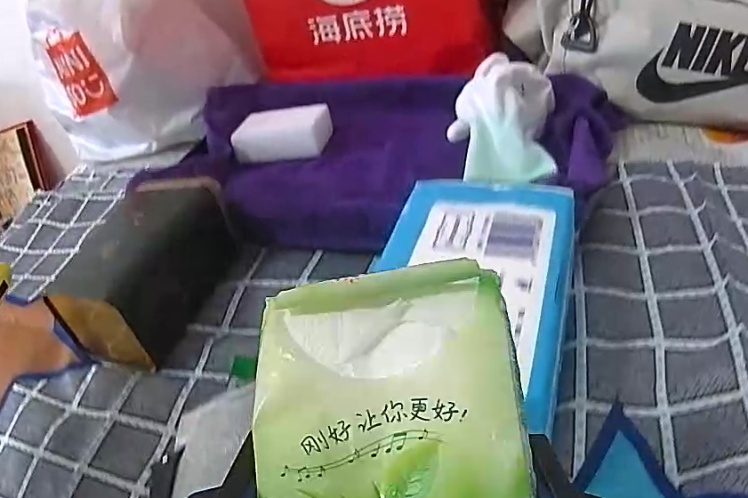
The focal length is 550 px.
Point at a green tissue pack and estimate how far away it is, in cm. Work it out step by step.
Position in the image: (389, 432)
Edge pixels: (256, 471), (526, 441)
Size in the image = √((526 - 256)² + (471 - 441)²) = 272 px
Actual size ≈ 4.9 cm
Distance = focal length × actual size / size in the image = 550 × 4.9 / 272 = 9.9 cm
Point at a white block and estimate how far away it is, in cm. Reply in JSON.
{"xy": [270, 135], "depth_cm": 45.3}
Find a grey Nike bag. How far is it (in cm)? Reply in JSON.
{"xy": [700, 39], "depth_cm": 36.3}
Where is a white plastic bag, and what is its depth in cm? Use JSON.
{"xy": [127, 51], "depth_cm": 43.0}
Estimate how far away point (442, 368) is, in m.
0.100
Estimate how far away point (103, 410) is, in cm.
29.6
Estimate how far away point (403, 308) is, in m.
0.108
